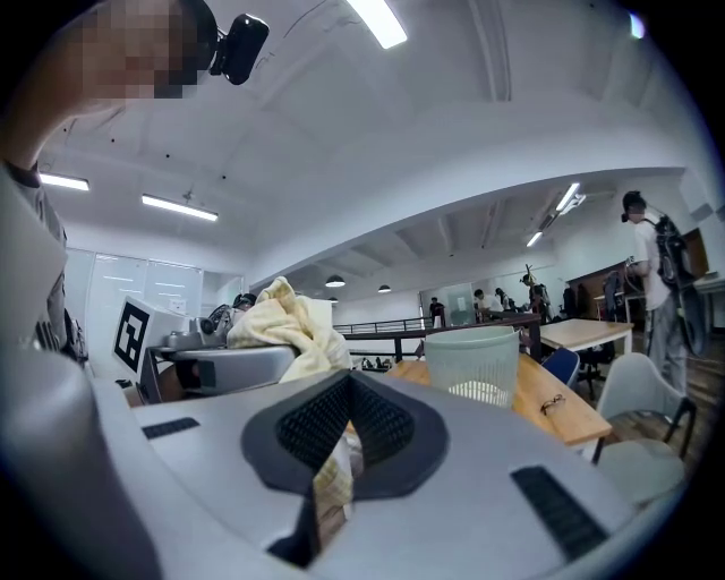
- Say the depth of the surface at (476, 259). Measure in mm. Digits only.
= 5509
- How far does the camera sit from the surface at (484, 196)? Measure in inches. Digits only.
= 46.4
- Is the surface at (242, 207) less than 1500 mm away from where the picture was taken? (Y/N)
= N
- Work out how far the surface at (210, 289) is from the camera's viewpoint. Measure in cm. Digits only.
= 317.3
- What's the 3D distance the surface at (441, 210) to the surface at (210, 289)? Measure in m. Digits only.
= 4.529
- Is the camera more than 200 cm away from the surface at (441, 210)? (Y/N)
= N
